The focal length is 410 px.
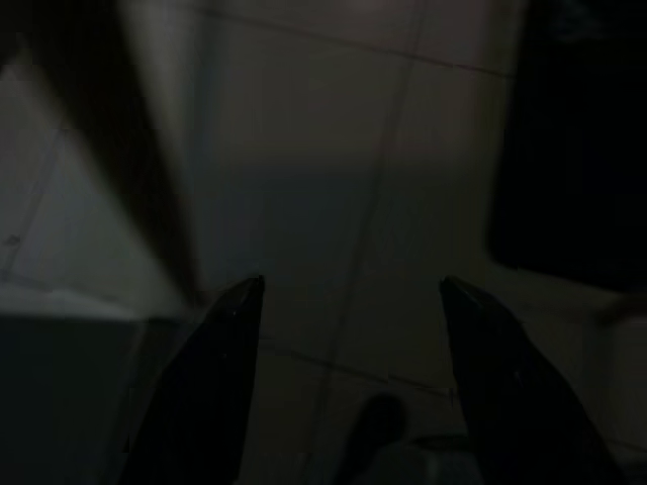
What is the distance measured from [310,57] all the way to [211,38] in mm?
216

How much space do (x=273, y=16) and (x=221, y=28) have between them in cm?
11.3

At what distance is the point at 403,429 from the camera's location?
65.8cm

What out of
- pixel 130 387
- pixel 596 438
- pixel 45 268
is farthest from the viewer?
pixel 45 268

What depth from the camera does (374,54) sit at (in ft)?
2.723

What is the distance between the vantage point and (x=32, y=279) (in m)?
0.743

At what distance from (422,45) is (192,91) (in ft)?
1.582

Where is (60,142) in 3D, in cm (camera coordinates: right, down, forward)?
(-53.1, -20.4, 80.5)

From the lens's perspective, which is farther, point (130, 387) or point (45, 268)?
point (45, 268)

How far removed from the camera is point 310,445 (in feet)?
2.161

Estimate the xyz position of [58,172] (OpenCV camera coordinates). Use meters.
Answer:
(-0.524, -0.142, 0.790)

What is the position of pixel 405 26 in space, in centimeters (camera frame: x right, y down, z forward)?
(17.1, -45.6, 84.2)

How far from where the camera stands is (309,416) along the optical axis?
668 millimetres

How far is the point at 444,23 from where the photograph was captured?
2.767 ft

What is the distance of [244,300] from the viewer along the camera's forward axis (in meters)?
0.094

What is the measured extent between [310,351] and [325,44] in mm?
616

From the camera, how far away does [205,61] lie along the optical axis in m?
0.839

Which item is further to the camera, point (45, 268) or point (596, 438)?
point (45, 268)

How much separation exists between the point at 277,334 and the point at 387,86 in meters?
0.531

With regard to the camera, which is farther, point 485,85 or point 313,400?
point 485,85

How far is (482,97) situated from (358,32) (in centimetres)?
29.0

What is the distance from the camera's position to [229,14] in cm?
86.0

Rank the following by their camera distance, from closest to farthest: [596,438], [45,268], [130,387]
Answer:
[596,438], [130,387], [45,268]
